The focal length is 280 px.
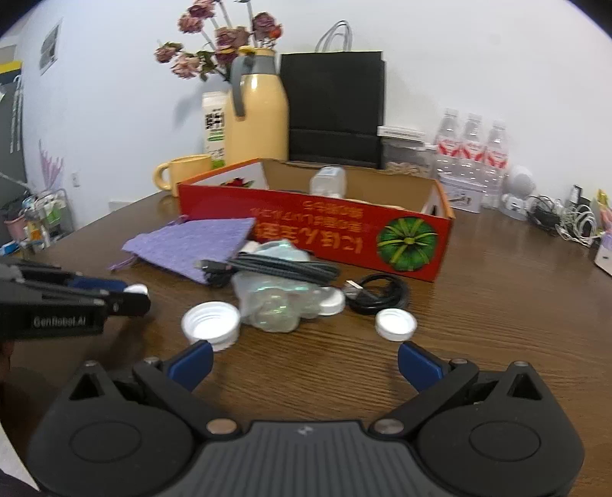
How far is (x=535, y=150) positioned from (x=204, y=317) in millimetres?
807

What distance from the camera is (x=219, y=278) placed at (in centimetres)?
23.2

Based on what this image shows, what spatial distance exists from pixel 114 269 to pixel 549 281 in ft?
1.84

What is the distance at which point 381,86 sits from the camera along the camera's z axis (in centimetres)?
48.9

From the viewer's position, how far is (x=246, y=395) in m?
0.16

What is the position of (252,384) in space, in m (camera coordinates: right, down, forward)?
(-0.034, 0.068, 0.167)

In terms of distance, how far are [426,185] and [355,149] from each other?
0.729 ft

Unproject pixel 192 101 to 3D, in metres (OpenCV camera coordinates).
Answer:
(-0.377, -0.582, 0.760)

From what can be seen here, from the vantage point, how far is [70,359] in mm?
162

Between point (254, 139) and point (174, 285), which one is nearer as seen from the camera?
point (174, 285)

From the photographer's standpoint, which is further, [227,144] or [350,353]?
[227,144]

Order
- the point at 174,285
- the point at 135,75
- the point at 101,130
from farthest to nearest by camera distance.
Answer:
1. the point at 101,130
2. the point at 135,75
3. the point at 174,285

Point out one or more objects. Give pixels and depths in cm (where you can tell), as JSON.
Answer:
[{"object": "larger white cap", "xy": [210, 325], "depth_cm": 19.1}, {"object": "small white cap", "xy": [137, 289]}, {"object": "black cable", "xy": [379, 293]}]

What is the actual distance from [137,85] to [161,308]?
1098 mm

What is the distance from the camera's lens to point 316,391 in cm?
16.4

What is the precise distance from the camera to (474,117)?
515 mm

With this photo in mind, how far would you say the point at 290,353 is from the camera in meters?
0.19

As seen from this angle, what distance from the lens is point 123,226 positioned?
399 mm
